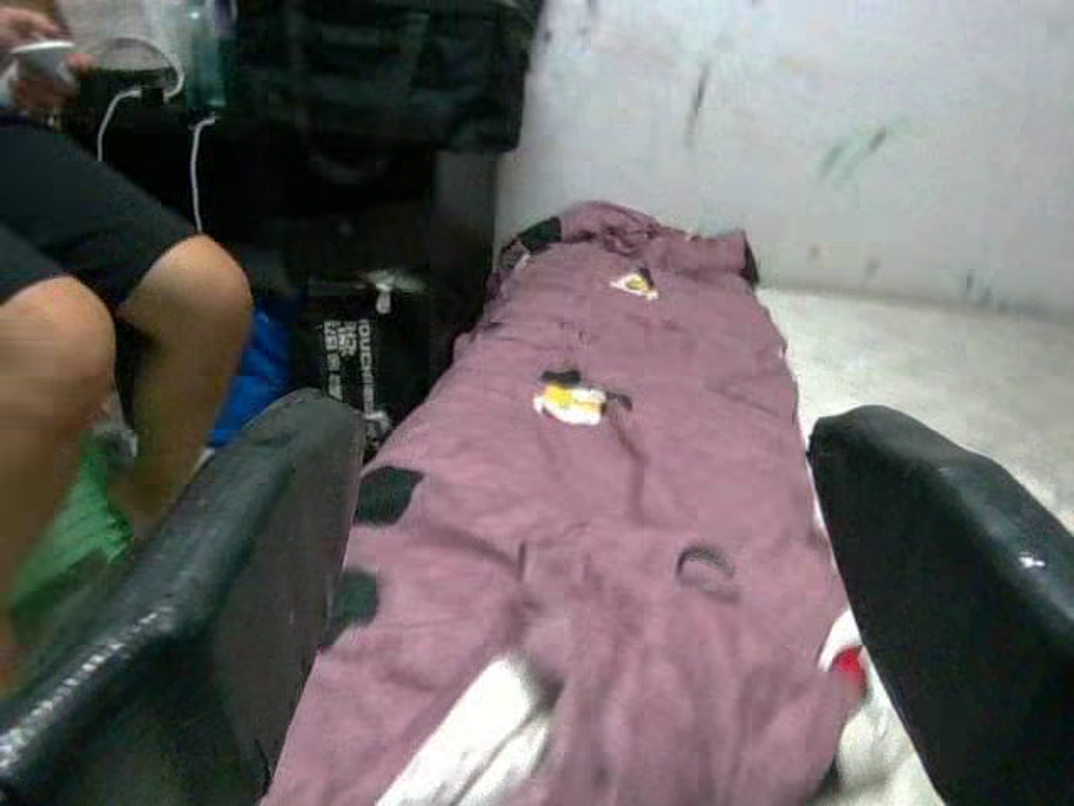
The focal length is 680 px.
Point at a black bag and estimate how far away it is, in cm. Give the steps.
Location: (427, 71)
Edge pixels: (239, 76), (524, 76)
Apparent span = 524 − 239 = 285 px
True span ≈ 44.7 cm
Depth = focal length × true span / apparent span = 680 × 44.7 / 285 = 106.7 cm
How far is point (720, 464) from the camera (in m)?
0.65
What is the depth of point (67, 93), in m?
0.83
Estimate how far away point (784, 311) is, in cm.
123.1
